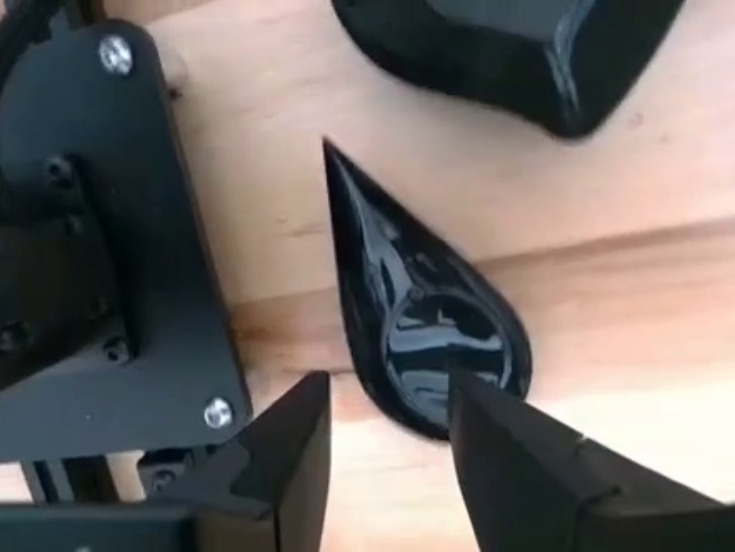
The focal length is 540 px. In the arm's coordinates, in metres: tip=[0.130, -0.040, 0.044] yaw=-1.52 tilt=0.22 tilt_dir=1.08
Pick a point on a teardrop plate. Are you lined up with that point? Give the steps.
Teardrop plate: at (427, 309)
Going straight down, the gripper lands at: (412, 331)
Offset right in the picture ≈ 0.004 m
Offset up in the picture ≈ 0.007 m
Picture right, in the arm's axes = (cos(yaw), sin(yaw)) = (cos(-1.52), sin(-1.52)) = (0.051, -0.999)
Picture up, in the arm's axes = (-sin(yaw), cos(yaw)) = (0.999, 0.051)
Move = offset right × picture right + offset up × picture up = 0.004 × (0.051, -0.999) + 0.007 × (0.999, 0.051) = (0.007, -0.004) m
Goal = tip + move = (0.130, -0.040) + (0.007, -0.004) = (0.137, -0.044) m
Distance to move = √(0.007² + (-0.004)²) = 0.008 m
Lined up (within 0.02 m)? 0.008 < 0.02, so yes
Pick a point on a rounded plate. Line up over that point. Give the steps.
Rounded plate: at (515, 54)
Going straight down, the gripper lands at: (412, 331)
Offset right in the picture ≈ 0.023 m
Offset up in the picture ≈ 0.071 m
Picture right, in the arm's axes = (cos(yaw), sin(yaw)) = (cos(-1.52), sin(-1.52)) = (0.051, -0.999)
Picture up, in the arm's axes = (-sin(yaw), cos(yaw)) = (0.999, 0.051)
Move = offset right × picture right + offset up × picture up = 0.023 × (0.051, -0.999) + 0.071 × (0.999, 0.051) = (0.072, -0.019) m
Goal = tip + move = (0.130, -0.040) + (0.072, -0.019) = (0.202, -0.059) m
Distance to move = √(0.072² + (-0.019)²) = 0.074 m
Lined up to begin with (within 0.02 m)? 0.074 ≥ 0.02, so no
